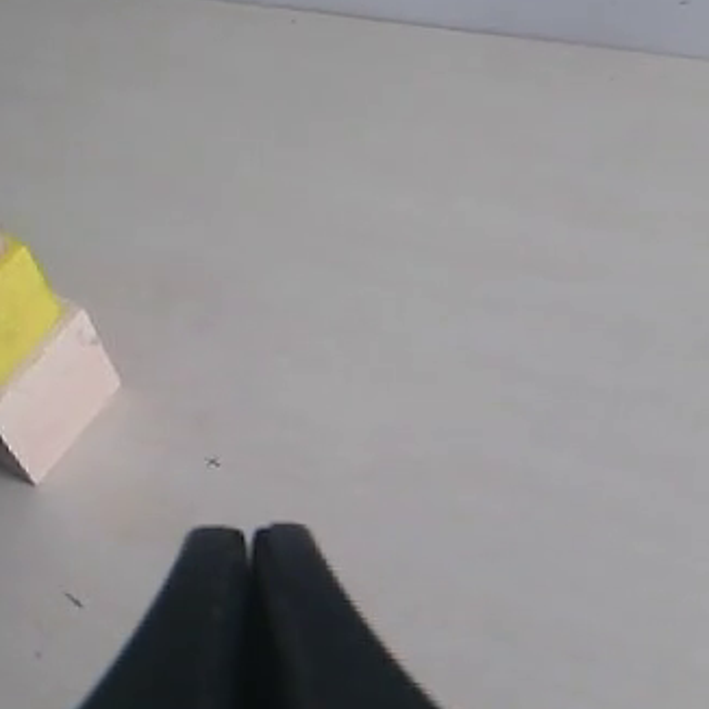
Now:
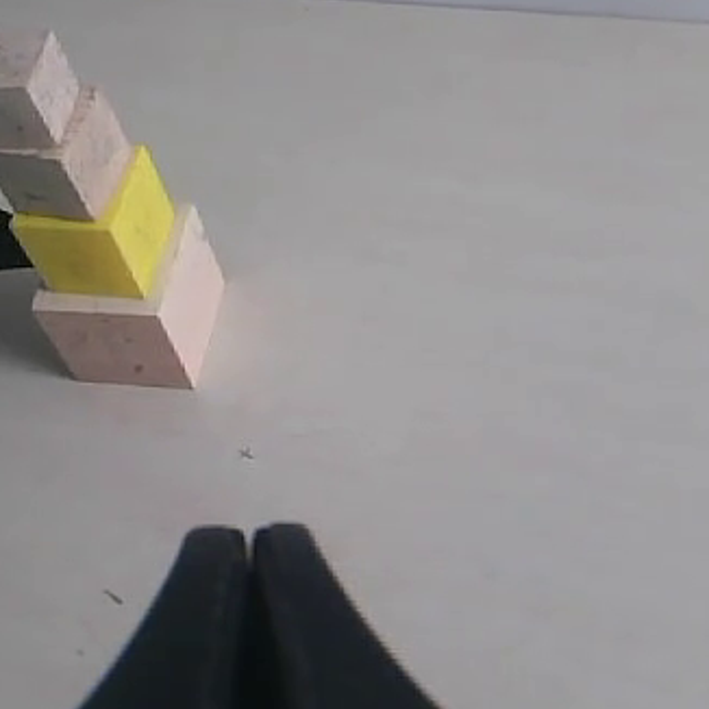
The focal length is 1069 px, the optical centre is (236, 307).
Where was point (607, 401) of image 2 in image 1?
[569, 424]
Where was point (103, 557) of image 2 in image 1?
[62, 560]
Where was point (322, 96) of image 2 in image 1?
[301, 110]
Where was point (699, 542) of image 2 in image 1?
[652, 567]
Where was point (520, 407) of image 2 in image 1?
[483, 427]
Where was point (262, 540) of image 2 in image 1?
on the gripper
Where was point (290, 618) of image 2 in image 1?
on the gripper
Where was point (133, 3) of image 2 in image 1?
[116, 8]
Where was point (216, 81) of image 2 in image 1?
[196, 90]
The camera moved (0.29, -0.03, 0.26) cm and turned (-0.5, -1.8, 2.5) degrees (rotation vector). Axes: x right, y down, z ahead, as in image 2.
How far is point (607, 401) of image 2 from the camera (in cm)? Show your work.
In image 1: (569, 424)
Lens distortion: small
Without the rotation = (569, 424) rotated by (0.5, 1.8, -2.5) degrees = (611, 400)
Parallax in x = 611 − 607 = 4 px, too small to triangulate
Estimated depth ≈ 57.7 cm
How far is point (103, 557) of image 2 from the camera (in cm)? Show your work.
In image 1: (62, 560)
Lens distortion: small
Without the rotation = (62, 560) rotated by (0.5, 1.8, -2.5) degrees = (108, 556)
Parallax in x = 108 − 103 = 5 px, too small to triangulate
Estimated depth ≈ 59.3 cm
